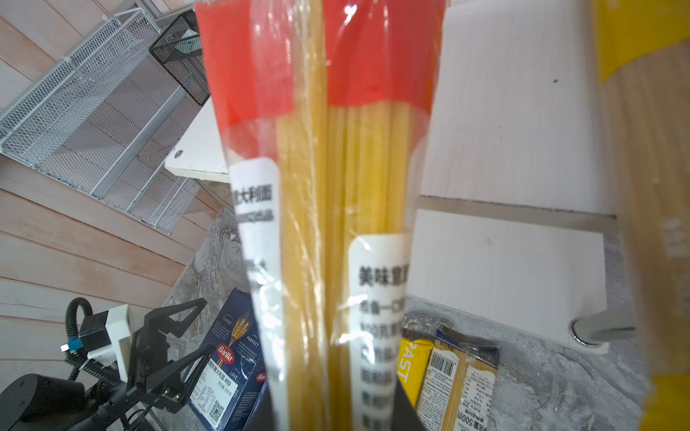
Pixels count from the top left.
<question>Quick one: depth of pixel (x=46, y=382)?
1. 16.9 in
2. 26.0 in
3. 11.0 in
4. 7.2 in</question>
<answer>3</answer>
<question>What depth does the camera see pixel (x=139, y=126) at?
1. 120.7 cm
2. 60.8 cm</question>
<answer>2</answer>
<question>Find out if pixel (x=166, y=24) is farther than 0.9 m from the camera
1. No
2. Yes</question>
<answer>1</answer>
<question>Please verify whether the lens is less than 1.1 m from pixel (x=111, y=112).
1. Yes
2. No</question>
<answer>1</answer>
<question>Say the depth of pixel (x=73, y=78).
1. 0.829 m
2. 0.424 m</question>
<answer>2</answer>
